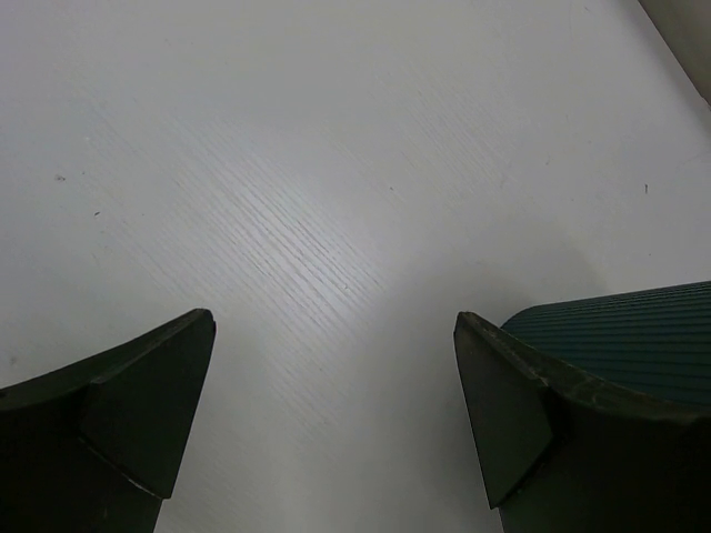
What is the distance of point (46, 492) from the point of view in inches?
2.78

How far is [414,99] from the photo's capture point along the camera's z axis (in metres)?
0.350

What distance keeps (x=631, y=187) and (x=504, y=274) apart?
0.641ft

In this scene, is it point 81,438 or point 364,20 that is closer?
point 81,438

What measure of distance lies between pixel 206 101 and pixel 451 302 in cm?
23.0

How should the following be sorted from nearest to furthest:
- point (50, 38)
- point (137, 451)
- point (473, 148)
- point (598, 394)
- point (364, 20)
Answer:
point (598, 394) → point (137, 451) → point (50, 38) → point (364, 20) → point (473, 148)

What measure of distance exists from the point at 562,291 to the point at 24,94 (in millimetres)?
422

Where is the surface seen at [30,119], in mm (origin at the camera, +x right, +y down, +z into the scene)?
(-182, -87, 248)

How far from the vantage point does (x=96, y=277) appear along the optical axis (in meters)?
0.253

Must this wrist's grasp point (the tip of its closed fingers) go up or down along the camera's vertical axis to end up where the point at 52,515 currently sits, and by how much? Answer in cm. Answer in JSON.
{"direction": "down", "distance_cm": 2.6}

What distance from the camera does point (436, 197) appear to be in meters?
0.348

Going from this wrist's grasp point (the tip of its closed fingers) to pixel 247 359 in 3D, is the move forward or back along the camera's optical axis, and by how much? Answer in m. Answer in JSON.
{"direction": "forward", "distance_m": 0.131}

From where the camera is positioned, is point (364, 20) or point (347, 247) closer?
point (347, 247)

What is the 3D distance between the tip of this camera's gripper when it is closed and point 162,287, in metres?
0.159

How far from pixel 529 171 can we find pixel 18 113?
14.92 inches

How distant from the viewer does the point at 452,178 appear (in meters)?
0.356

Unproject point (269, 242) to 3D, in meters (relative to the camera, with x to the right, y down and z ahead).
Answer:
(-0.052, -0.019, 0.293)

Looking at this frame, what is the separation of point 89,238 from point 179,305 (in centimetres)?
6.4

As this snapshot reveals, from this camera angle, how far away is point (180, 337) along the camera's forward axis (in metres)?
0.122

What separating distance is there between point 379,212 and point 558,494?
264 millimetres

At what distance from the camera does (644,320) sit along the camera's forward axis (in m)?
0.242

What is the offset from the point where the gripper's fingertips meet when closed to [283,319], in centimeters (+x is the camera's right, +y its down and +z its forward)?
(-3.7, 1.6, 14.3)

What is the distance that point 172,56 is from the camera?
281 millimetres

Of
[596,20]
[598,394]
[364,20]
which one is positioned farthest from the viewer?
[596,20]

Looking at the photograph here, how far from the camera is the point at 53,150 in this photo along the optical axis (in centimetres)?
25.1

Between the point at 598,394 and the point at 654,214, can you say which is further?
the point at 654,214

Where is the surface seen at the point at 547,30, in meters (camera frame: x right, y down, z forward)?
(0.194, -0.233, 0.417)
